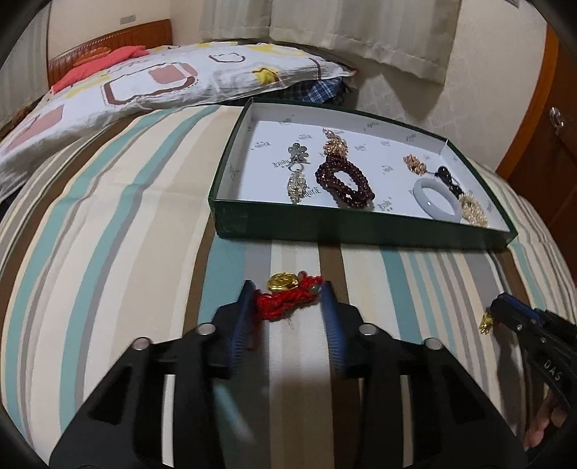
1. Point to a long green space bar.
I don't see any long green space bar in this image.
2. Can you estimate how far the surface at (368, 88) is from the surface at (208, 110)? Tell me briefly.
Approximately 778 millimetres.
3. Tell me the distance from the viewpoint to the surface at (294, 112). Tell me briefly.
Somewhere near 274 millimetres.
